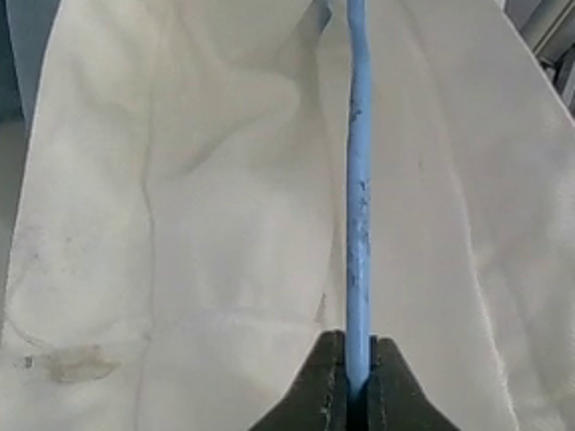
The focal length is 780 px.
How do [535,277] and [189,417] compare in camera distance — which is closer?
[535,277]

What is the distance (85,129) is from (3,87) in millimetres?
303

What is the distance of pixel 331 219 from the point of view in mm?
222

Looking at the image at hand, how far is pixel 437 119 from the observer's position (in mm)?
196

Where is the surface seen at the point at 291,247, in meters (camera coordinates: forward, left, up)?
(0.219, -0.002, -0.009)

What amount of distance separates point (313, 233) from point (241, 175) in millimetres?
26

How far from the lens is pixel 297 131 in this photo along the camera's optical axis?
8.93 inches

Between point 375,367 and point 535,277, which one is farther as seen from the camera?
point 535,277

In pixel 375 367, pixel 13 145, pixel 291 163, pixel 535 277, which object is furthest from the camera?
pixel 13 145

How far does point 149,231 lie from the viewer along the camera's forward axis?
22.1 cm

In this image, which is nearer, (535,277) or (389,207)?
(535,277)

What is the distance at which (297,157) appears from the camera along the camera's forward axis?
0.225m

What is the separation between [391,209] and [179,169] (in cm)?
6.2

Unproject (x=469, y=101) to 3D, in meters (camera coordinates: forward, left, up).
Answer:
(0.188, -0.044, 0.028)

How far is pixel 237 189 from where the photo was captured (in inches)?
8.78

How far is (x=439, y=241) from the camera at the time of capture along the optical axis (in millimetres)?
193

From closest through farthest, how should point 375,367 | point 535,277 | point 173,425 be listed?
point 375,367
point 535,277
point 173,425

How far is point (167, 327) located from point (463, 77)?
0.101 metres

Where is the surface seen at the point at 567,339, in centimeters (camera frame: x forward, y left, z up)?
(15.9, -5.9, -2.6)

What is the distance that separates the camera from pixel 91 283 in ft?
0.689

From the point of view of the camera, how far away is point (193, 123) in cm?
22.9

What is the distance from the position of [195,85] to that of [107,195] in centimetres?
4.0

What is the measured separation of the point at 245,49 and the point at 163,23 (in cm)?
2.4
